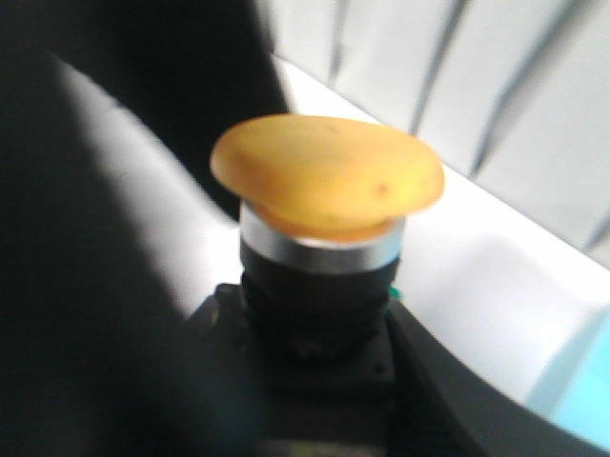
- Are the camera and the spot at [452, 260] separated by more than 10 in? True or false?
- true
- If I'm looking through this camera, how far away is the spot at [485, 346]?
- 15.5 in
- From where the camera stands, is the spot at [458, 243] or the spot at [545, 76] closer?
- the spot at [545, 76]
- What distance separates the spot at [462, 410] from the camera?
- 3.1 in
- Depth-wise, the spot at [162, 363] or the spot at [396, 55]: which comes first?
- the spot at [162, 363]
